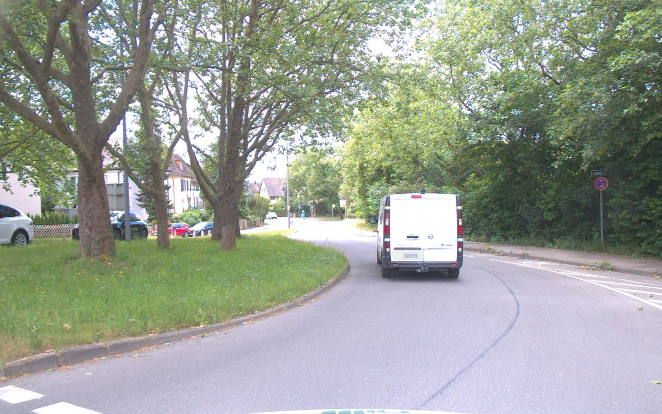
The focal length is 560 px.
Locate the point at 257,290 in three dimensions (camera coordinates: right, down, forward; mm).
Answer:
(-1302, 1367, 9207)

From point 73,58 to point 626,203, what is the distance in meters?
16.4

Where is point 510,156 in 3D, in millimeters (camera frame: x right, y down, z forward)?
(7148, -1856, 22893)

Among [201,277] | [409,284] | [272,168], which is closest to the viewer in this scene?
[201,277]

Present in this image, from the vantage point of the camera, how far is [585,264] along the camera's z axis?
1670cm

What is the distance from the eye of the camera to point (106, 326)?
6.17 m

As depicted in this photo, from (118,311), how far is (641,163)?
16.4m

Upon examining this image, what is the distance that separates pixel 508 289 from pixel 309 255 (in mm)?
6286

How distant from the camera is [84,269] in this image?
37.3 ft

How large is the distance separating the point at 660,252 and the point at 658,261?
4.28 ft

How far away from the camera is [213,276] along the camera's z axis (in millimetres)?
11058

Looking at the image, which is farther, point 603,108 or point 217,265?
point 603,108

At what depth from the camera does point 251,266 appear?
1250cm

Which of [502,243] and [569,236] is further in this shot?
[502,243]

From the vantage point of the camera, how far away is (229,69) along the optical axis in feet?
48.9

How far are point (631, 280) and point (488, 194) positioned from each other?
1362 centimetres

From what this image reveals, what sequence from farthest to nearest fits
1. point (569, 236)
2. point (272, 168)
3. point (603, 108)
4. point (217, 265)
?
1. point (272, 168)
2. point (569, 236)
3. point (603, 108)
4. point (217, 265)

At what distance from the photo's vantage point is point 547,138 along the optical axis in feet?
65.6

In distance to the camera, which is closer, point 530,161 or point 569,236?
point 569,236

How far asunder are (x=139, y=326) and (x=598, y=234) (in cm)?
1698

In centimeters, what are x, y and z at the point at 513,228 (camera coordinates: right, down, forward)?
(774, 102, 2433)

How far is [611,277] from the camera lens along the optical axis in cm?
1369

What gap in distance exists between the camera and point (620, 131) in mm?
16890
